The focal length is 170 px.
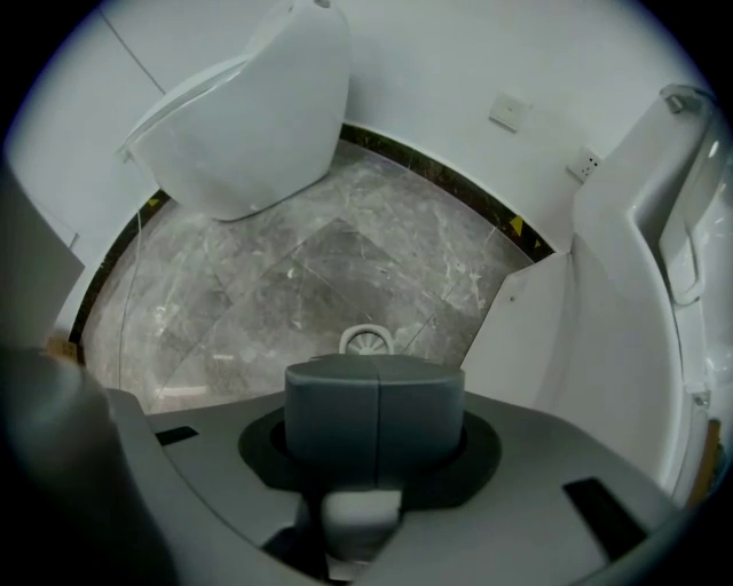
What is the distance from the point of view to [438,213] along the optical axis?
530 millimetres

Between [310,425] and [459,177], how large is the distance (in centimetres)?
73.4

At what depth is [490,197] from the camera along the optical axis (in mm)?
476

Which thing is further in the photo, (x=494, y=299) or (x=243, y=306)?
(x=494, y=299)

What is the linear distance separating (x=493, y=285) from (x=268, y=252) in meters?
0.678

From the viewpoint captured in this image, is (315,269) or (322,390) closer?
(322,390)

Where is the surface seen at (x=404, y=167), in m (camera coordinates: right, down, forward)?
(0.141, -0.520, 0.595)

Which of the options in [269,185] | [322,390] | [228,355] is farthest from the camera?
[269,185]

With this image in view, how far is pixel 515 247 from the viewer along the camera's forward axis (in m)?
0.524

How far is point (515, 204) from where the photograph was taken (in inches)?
16.95

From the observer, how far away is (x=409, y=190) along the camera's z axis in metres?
0.553

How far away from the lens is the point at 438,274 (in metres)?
0.462

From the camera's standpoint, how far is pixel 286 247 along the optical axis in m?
0.452

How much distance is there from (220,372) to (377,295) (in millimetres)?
457

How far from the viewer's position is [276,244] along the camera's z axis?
453 mm

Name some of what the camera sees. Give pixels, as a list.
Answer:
- white plastic toilet brush (368,342)

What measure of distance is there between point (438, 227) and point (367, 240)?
0.786 ft

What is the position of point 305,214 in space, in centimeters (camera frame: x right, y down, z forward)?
(-20.2, -25.6, 49.1)
